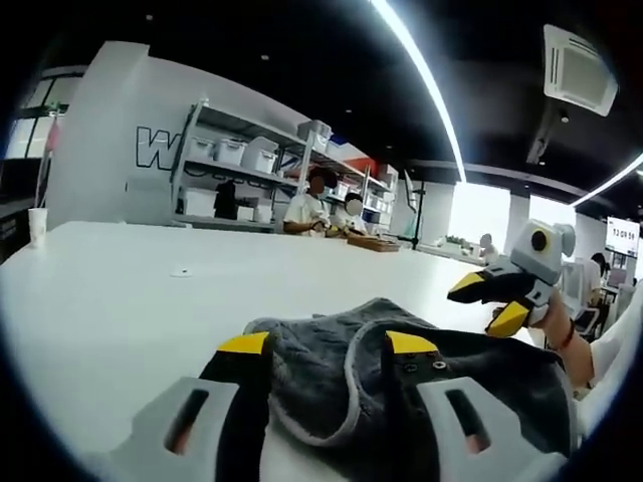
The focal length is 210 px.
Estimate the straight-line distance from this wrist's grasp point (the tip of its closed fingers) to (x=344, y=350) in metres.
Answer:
0.09

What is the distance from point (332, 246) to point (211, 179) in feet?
6.70

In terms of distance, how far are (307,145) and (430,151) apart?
3.02 m

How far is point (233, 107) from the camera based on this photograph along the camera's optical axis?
2.23 metres

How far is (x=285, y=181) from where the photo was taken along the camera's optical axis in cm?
233.9

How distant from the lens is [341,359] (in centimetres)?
16.9

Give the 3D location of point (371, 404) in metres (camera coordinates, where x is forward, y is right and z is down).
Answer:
(0.093, 0.026, 0.094)

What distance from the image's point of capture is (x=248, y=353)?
0.08 metres

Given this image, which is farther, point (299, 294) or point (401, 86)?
point (401, 86)

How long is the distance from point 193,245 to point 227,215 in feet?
6.22

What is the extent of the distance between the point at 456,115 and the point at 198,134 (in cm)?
370.8

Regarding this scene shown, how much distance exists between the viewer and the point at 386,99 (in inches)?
101.45

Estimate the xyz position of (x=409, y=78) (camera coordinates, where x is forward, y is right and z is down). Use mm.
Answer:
(1958, 1067, -2051)

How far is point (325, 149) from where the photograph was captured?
2.82m

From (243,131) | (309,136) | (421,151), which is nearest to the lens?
(243,131)

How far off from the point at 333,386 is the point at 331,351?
49 millimetres

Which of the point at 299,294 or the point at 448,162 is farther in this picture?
the point at 448,162

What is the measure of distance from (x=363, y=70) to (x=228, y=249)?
2683 millimetres

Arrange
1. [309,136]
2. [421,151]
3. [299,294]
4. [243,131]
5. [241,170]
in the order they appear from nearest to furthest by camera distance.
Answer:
[299,294]
[241,170]
[243,131]
[309,136]
[421,151]

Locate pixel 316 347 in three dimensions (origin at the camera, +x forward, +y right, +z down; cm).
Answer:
(18.4, -0.8, 10.2)

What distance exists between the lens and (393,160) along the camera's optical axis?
16.018 feet

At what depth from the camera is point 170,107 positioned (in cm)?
160.3

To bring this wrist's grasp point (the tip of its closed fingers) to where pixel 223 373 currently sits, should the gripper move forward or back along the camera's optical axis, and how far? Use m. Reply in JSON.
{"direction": "back", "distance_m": 0.062}

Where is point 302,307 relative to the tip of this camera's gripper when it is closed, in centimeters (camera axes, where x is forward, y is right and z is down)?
(19.3, -3.2, 5.4)

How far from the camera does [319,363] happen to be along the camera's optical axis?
15.9 centimetres

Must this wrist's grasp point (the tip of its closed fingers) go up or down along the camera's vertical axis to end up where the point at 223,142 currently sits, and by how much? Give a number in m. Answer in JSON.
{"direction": "up", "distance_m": 1.010}

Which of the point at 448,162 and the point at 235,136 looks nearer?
the point at 235,136
